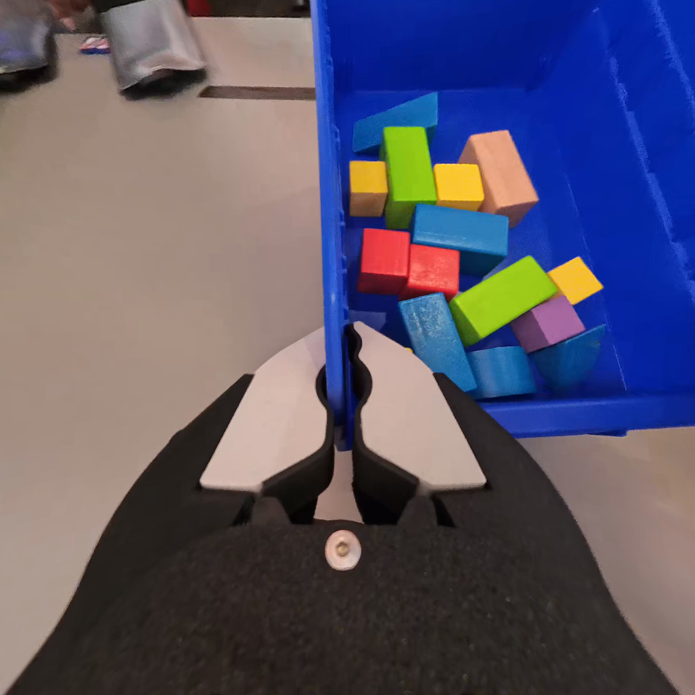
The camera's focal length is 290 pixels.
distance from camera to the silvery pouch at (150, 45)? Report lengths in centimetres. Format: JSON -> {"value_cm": 37.1}
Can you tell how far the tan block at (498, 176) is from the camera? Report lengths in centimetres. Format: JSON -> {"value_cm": 19.4}
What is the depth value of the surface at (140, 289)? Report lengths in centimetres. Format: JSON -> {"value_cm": 27.1}
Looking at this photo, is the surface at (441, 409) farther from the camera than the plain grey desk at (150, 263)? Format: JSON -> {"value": false}
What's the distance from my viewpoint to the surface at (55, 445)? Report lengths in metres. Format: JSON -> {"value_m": 0.225}
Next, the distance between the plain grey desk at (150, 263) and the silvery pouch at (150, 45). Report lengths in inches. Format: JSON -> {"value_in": 12.7}
